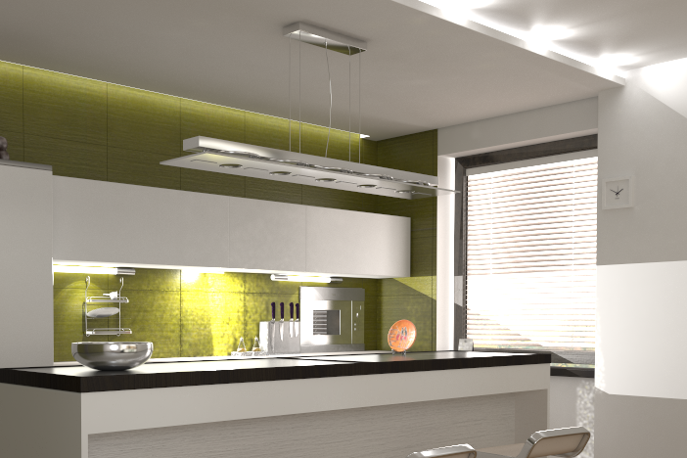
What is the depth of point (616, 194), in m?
5.017
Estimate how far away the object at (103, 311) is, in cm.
493.6
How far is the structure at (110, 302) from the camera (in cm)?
499.1
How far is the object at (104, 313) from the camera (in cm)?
493.5
